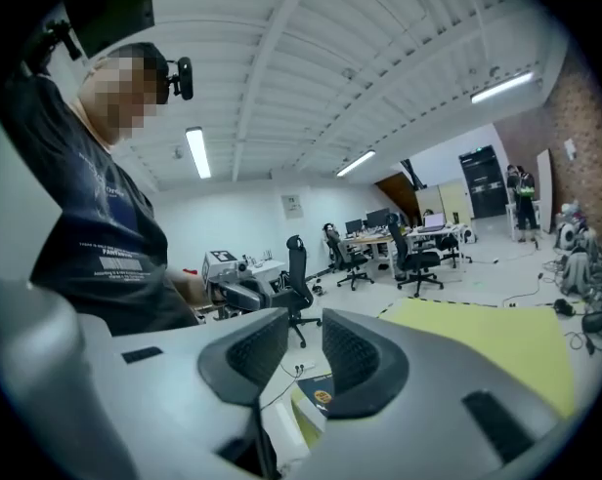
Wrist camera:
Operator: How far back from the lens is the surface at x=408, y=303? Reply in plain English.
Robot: Looks like 0.53 m.
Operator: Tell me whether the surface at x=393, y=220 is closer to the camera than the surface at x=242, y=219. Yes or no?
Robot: yes
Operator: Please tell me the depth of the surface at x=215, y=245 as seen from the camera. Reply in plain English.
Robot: About 2.90 m from the camera.
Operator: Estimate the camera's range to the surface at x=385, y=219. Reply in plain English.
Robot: Depth: 2.01 m.
